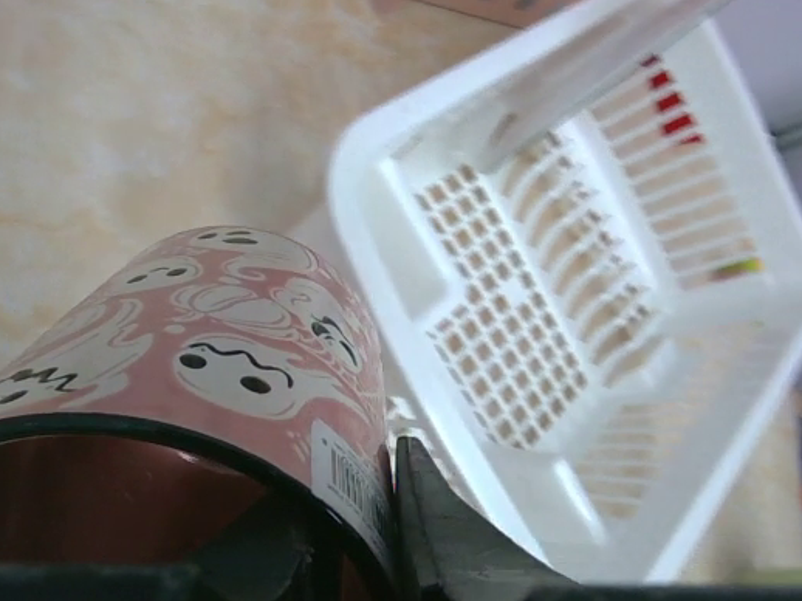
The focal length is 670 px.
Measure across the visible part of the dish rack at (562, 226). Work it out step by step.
Physical span ≈ 31.5 cm
Edge pixels: (480, 55), (710, 518)
Apparent span = √((710 - 480)² + (518 - 55)²) = 517 px
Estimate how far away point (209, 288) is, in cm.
13.5
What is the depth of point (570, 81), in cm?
44.8
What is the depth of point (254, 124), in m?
0.451
